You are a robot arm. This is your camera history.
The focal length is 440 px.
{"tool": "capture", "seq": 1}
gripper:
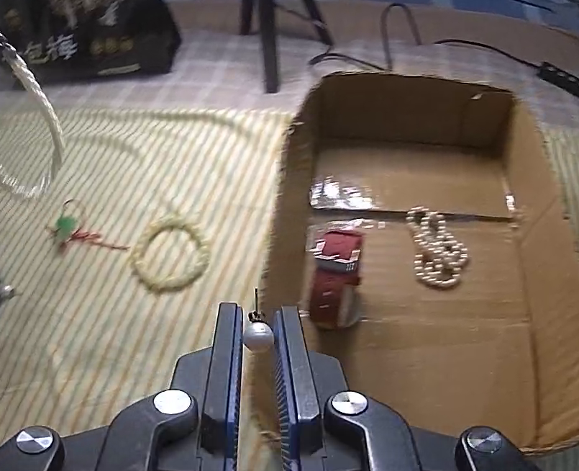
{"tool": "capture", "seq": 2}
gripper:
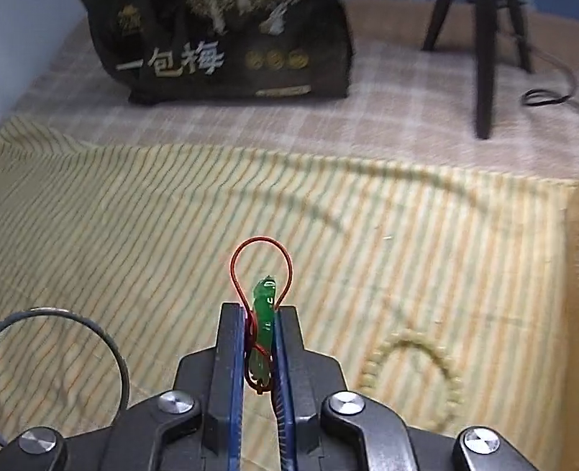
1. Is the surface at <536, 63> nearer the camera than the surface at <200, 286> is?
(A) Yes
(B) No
B
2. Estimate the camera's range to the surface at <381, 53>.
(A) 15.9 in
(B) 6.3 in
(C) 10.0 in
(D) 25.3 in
A
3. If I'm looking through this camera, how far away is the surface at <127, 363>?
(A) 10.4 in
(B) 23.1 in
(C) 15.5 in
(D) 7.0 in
A
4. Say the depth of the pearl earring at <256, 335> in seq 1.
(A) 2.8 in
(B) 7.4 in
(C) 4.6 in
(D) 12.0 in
C
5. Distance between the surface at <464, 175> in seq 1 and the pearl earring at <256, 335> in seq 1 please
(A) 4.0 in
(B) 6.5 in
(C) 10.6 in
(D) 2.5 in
C
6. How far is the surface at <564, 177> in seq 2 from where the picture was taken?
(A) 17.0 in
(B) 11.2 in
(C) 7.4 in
B
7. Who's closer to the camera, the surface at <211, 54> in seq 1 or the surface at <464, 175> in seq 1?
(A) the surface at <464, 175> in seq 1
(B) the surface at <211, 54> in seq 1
A
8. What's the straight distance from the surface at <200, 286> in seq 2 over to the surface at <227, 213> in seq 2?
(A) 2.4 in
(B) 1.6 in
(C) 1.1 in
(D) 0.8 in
A
